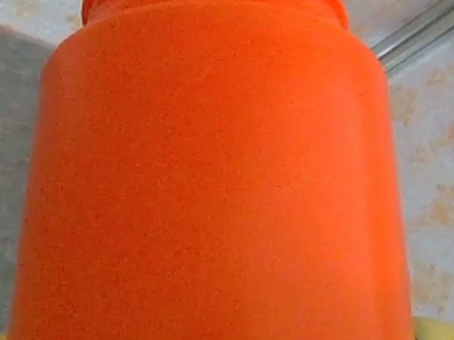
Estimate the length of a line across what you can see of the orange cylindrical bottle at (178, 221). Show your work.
Actual span ≈ 4.5 cm
Edges: (23, 221), (400, 221)
Apparent span = 400 − 23 = 377 px
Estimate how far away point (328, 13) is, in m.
0.093
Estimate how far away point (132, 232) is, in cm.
6.7
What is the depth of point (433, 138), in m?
0.759
